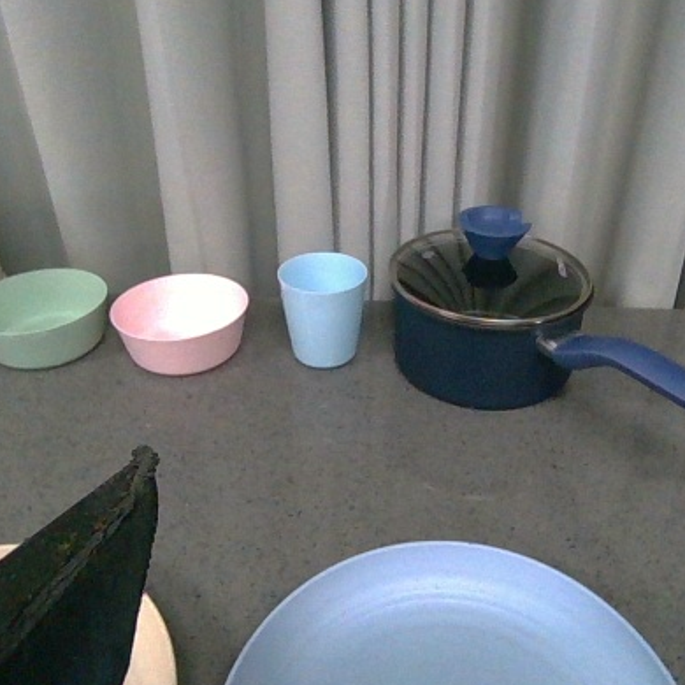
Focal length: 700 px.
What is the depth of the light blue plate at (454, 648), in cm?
35.1
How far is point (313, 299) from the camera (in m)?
0.567
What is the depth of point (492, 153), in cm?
64.4
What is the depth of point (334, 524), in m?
0.453
